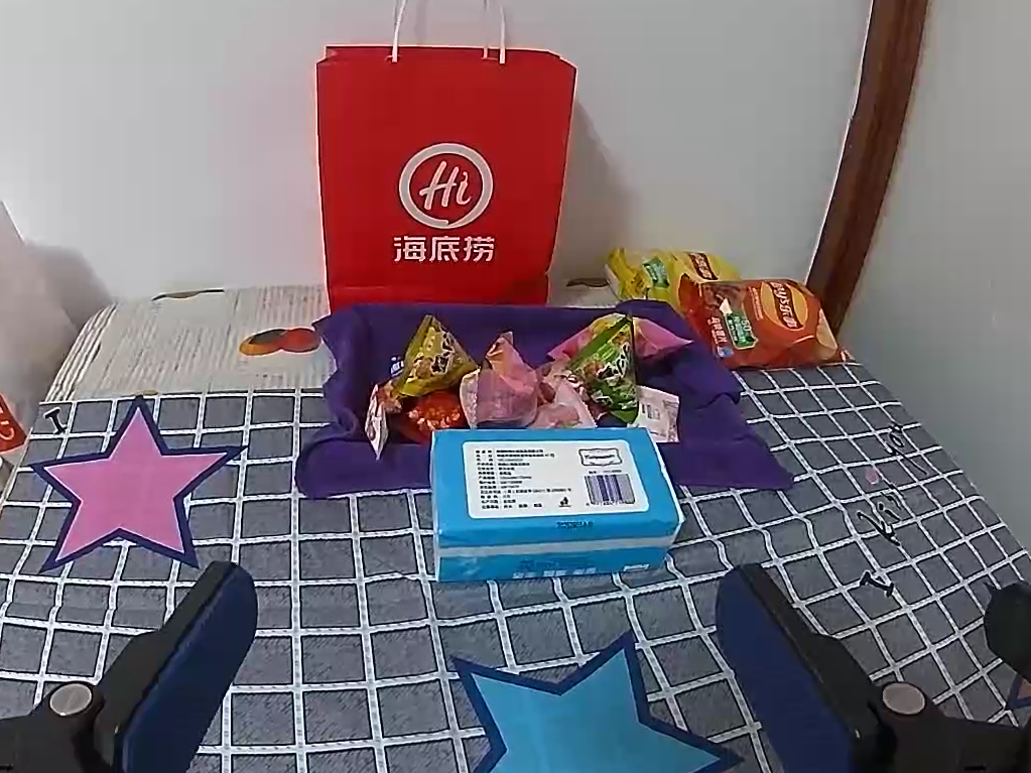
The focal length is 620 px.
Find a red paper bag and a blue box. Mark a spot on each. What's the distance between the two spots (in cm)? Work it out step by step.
Red paper bag: at (443, 147), depth ≈ 50.8 cm
Blue box: at (527, 502), depth ≈ 37.3 cm
Offset across the image ≈ 28.9 cm
Depth offset = 50.8 - 37.3 = 13.5 cm
Total distance = √(offset across the image² + depth offset²) = √(28.9² + 13.5²) = 31.9 cm
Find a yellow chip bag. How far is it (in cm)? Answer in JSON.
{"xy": [639, 275], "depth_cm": 66.5}
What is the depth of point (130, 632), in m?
0.321
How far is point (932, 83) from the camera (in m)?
0.563
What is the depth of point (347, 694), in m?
0.315
